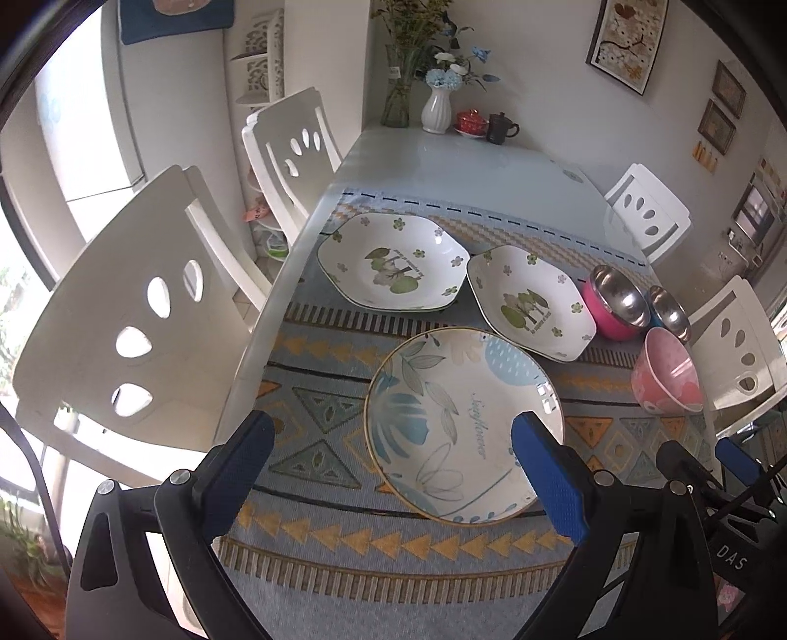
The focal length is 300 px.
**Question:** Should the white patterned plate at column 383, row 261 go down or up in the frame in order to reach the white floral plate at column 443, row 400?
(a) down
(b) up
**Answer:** (a) down

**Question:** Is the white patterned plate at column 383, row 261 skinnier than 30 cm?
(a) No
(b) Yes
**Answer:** (b) Yes

